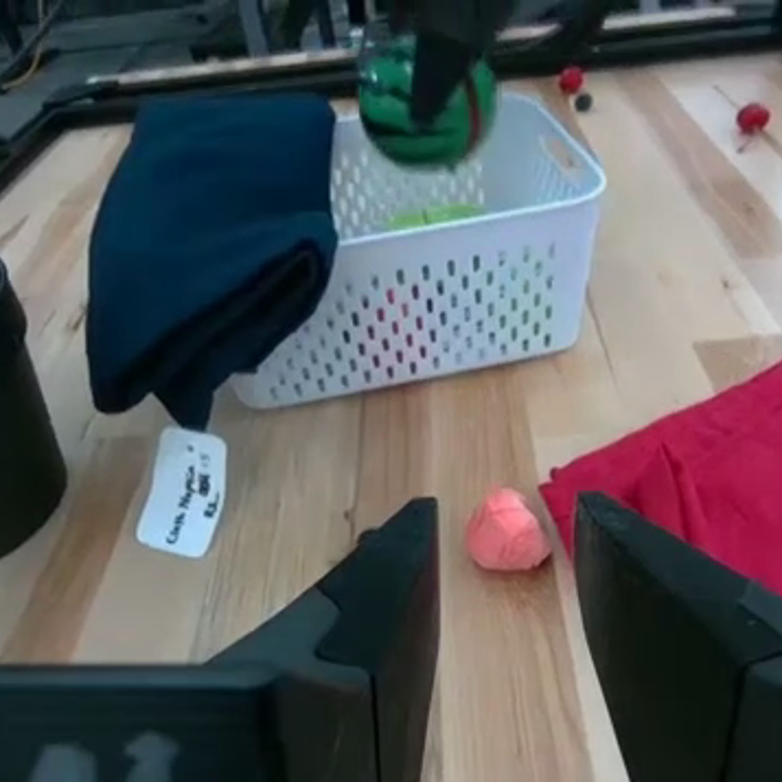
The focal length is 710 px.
Would a photo of the dark navy cloth seen at (215, 242) taken from the same distance as one of the small pink-red toy fruit seen at (504, 533) show it larger?
Answer: yes
The dark navy cloth seen at (215, 242) sits toward which compass direction, west or east, if this photo was taken with the camera level and looking north?
Answer: west
Does the dark navy cloth seen at (215, 242) appear somewhere other than left of the photo's centre?
Answer: no
